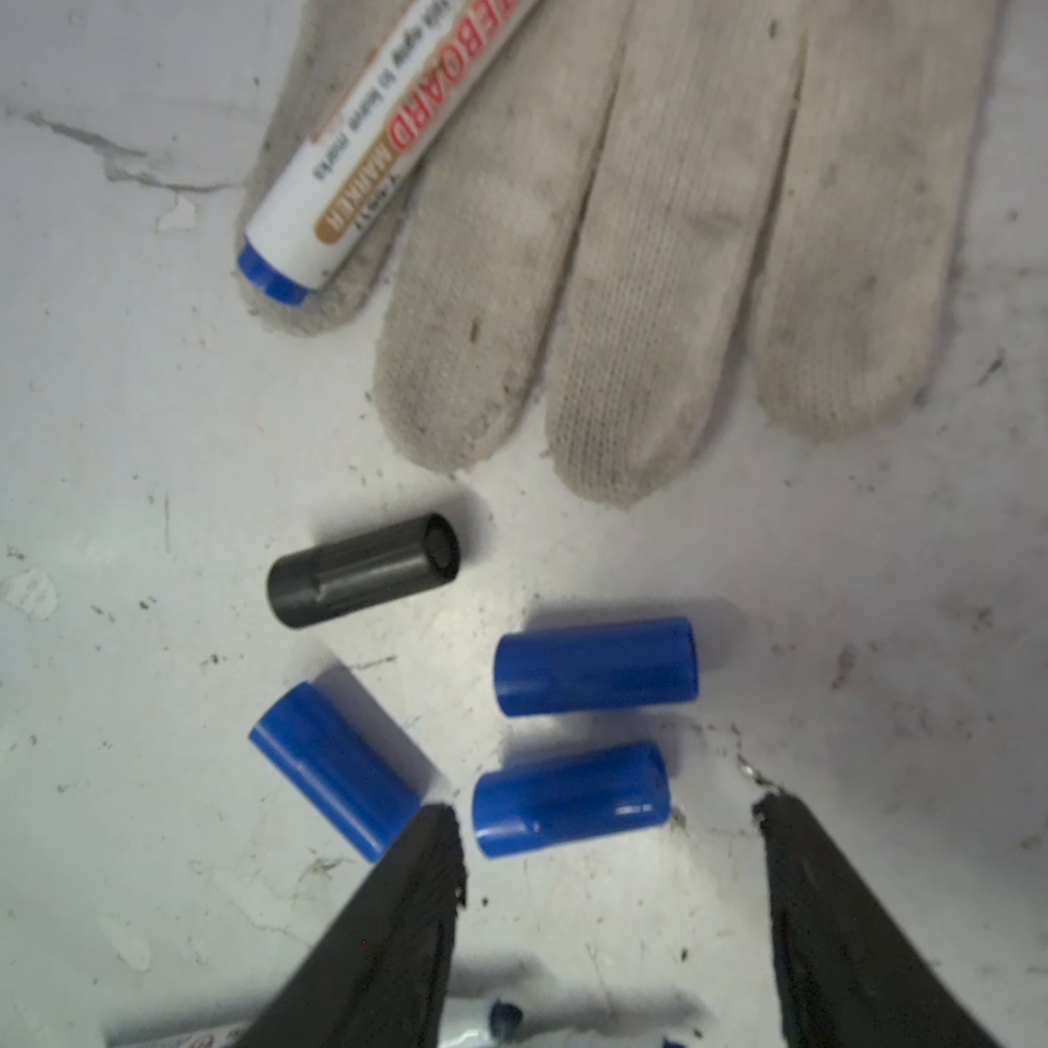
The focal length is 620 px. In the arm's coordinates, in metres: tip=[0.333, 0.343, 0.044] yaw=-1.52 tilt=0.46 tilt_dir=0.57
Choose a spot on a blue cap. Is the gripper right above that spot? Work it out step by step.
Blue cap: at (569, 798)
Spot straight below the gripper: (612, 785)
Gap right in the image ≈ -0.008 m
Gap up in the image ≈ -0.003 m
Image right, in the arm's axes = (cos(yaw), sin(yaw)) = (cos(-1.52), sin(-1.52)) = (0.051, -0.999)
Image up, in the arm's axes = (-sin(yaw), cos(yaw)) = (0.999, 0.051)
Move = gap right × image right + gap up × image up = -0.008 × (0.051, -0.999) + (-0.003) × (0.999, 0.051) = (-0.003, 0.008) m
Target = tip + move = (0.333, 0.343) + (-0.003, 0.008) = (0.330, 0.351) m
Length of the move = √((-0.003)² + 0.008²) = 0.009 m
Lined up (within 0.02 m)? 0.009 < 0.02, so yes
